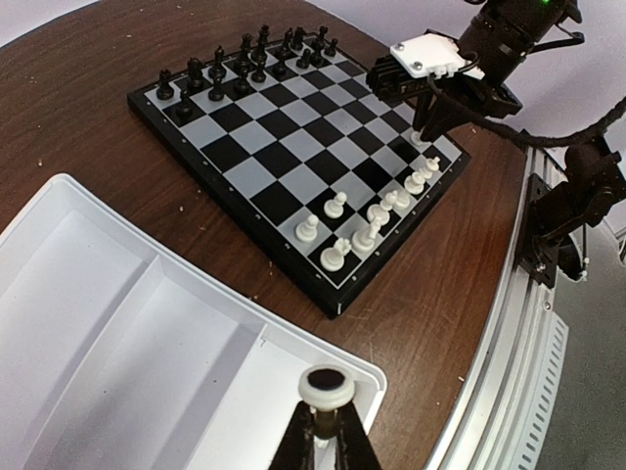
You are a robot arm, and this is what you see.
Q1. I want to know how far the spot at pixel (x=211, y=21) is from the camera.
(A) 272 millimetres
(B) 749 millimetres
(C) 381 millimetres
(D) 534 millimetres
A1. C

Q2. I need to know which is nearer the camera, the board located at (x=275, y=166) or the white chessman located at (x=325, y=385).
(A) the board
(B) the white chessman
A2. B

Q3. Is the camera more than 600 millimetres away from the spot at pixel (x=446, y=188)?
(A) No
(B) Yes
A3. A

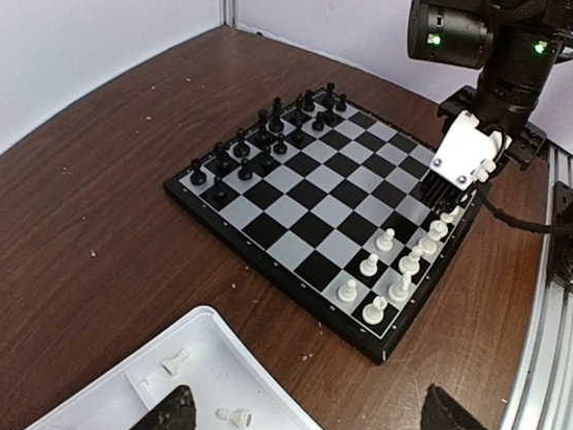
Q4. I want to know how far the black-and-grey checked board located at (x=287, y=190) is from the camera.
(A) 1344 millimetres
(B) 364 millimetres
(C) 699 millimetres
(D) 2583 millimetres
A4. B

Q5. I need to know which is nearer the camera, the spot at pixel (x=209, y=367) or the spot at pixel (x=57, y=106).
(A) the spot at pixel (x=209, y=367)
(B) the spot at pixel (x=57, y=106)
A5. A

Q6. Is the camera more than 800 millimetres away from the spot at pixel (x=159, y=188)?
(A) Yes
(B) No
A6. B

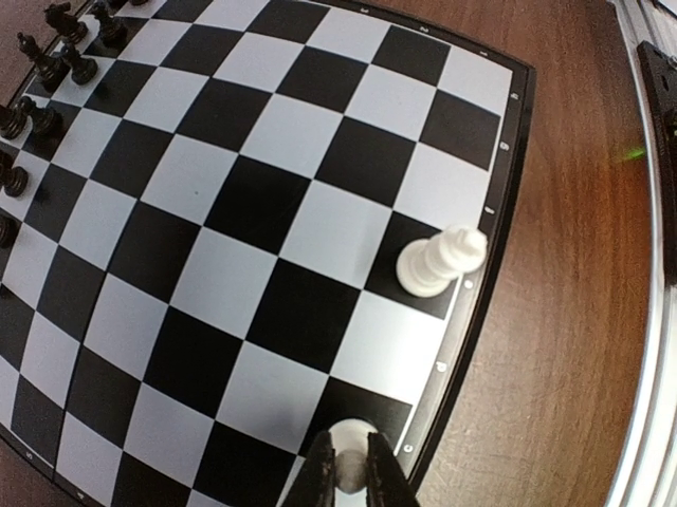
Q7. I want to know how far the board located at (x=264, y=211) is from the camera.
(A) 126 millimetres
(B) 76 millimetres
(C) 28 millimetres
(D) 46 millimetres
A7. A

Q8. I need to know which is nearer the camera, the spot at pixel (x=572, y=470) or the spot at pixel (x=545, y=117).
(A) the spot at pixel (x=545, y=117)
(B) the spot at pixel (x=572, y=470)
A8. B

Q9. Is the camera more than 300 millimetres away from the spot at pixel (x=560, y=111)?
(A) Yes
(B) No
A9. B

